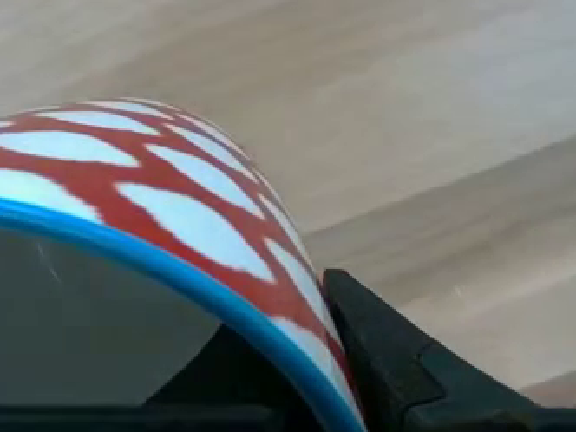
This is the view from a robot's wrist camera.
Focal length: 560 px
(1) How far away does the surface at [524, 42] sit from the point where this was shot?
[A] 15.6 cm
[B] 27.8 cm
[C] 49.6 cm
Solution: [A]
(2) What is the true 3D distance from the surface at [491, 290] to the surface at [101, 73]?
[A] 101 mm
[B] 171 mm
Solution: [B]
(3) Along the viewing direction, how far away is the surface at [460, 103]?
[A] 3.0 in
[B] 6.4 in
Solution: [B]
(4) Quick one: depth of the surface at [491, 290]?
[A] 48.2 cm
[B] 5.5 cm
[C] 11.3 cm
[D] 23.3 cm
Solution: [D]
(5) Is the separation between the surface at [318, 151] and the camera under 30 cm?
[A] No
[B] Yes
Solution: [B]
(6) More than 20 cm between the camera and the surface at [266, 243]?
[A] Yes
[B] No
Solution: [B]
